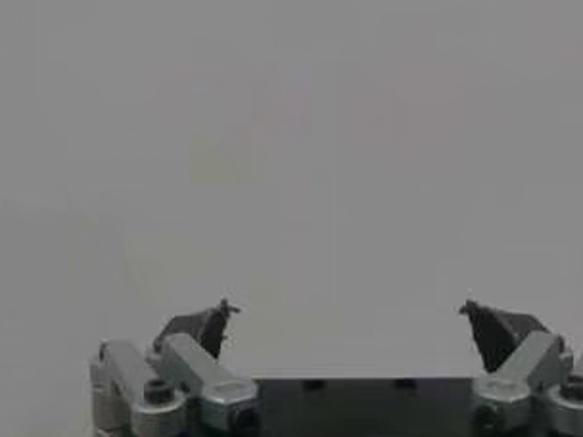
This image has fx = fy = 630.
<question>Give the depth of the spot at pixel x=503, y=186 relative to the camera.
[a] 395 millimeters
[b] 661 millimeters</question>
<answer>b</answer>
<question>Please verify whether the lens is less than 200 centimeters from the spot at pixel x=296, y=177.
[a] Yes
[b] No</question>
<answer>a</answer>
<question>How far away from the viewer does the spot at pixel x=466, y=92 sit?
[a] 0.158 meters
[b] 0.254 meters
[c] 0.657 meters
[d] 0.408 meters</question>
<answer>c</answer>
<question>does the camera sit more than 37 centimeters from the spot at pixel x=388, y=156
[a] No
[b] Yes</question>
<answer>b</answer>
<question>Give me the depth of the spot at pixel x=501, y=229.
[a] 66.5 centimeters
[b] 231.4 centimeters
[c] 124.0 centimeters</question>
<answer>a</answer>
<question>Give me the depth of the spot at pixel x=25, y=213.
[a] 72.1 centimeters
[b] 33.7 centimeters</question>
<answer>a</answer>
